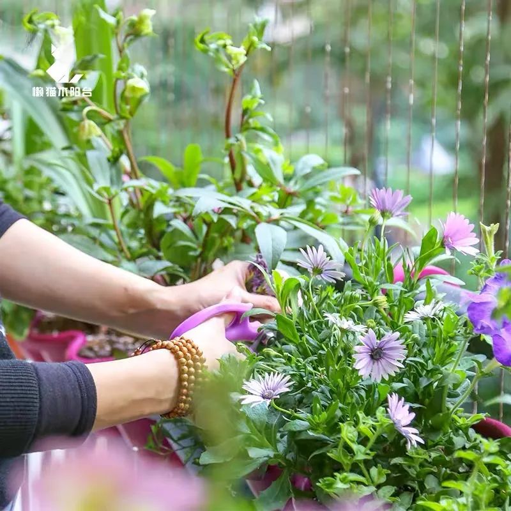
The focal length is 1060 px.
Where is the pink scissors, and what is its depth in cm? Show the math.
Pixel: (233, 327)
Endpoints: (181, 323), (260, 323)
Size in the image = 260 − 181 = 79 px
Physical size ≈ 7.2 cm
Distance = focal length × physical size ÷ size in the image = 1060 × 7.2 ÷ 79 = 96.6 cm
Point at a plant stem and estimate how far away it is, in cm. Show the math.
Pixel: (228, 126)
Endpoints: (234, 71), (237, 191)
Size in the image = √((237 − 234)² + (191 − 71)²) = 120 px
Physical size ≈ 13.4 cm
Distance = focal length × physical size ÷ size in the image = 1060 × 13.4 ÷ 120 = 118.4 cm
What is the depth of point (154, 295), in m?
1.100
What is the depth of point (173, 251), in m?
1.190
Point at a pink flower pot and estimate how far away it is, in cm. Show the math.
Pixel: (55, 345)
Endpoints: (19, 343), (113, 358)
Size in the image = √((113 − 19)² + (358 − 343)²) = 95 px
Physical size ≈ 12.5 cm
Distance = focal length × physical size ÷ size in the image = 1060 × 12.5 ÷ 95 = 139.5 cm
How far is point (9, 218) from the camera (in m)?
1.141
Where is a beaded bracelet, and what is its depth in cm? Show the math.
Pixel: (186, 369)
Endpoints: (173, 338), (188, 414)
Size in the image = √((188 − 173)² + (414 − 338)²) = 77 px
Physical size ≈ 6.7 cm
Distance = focal length × physical size ÷ size in the image = 1060 × 6.7 ÷ 77 = 92.2 cm
